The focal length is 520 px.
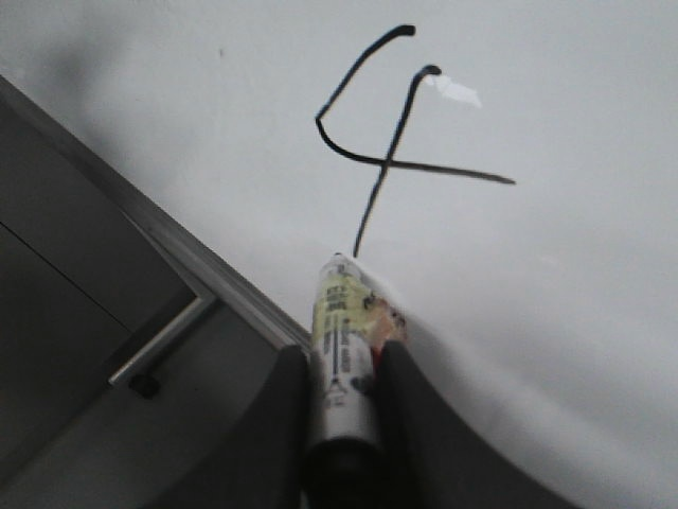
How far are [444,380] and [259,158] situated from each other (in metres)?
0.133

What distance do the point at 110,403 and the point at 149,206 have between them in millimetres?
1141

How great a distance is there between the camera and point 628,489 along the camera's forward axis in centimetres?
15.4

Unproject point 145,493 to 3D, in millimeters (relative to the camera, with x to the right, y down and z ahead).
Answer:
(-430, 544, 1140)

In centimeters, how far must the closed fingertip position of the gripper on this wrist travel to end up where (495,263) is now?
7.9

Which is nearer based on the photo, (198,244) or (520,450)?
(520,450)

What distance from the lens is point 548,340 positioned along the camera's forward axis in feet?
0.539

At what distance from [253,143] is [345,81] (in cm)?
6.6

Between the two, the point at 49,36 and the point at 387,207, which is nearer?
the point at 387,207

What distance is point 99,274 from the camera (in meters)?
1.105

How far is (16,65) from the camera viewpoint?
0.469 m

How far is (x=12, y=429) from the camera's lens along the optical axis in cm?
113.2

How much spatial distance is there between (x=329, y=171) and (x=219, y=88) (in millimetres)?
86

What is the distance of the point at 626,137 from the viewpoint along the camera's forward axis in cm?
14.1

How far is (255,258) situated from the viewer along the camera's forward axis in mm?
264

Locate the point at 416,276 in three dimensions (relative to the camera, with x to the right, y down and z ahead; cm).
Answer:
(2.8, 1.2, 19.6)

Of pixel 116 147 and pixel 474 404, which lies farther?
pixel 116 147

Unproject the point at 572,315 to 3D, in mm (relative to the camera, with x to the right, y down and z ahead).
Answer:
(69, 22, 158)

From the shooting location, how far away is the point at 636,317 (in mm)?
146

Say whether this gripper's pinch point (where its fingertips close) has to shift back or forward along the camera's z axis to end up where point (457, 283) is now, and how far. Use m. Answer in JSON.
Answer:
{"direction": "forward", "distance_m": 0.067}

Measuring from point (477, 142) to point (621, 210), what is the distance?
0.048 m

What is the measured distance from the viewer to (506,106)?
16.2 centimetres

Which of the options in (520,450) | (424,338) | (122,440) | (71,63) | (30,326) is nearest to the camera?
(520,450)

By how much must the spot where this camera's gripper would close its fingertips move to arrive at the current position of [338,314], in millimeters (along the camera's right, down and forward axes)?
(-2, -15, 4)

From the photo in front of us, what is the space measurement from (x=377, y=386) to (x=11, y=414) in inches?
50.37

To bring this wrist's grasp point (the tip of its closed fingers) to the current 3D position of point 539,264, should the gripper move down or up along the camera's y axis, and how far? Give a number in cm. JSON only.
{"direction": "up", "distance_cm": 2.5}

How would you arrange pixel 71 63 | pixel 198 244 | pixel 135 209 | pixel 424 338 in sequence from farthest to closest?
1. pixel 71 63
2. pixel 135 209
3. pixel 198 244
4. pixel 424 338
